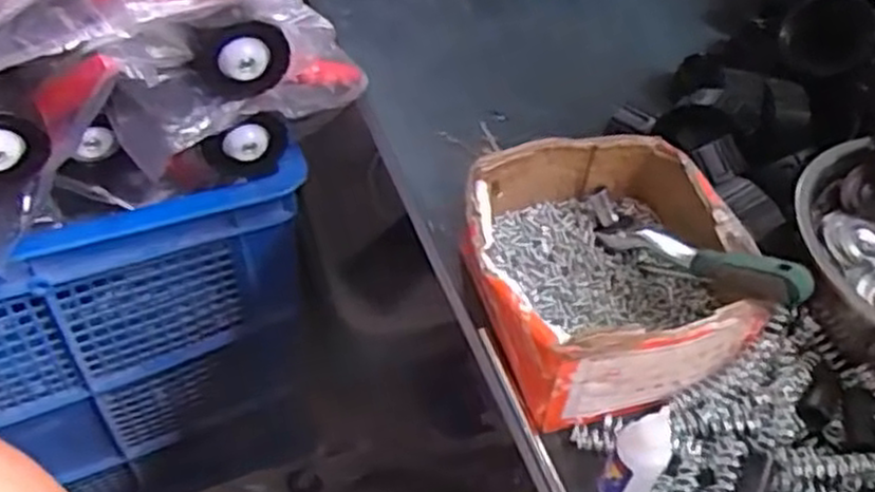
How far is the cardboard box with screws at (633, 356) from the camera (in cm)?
46.2
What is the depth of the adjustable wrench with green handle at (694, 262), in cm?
45.6
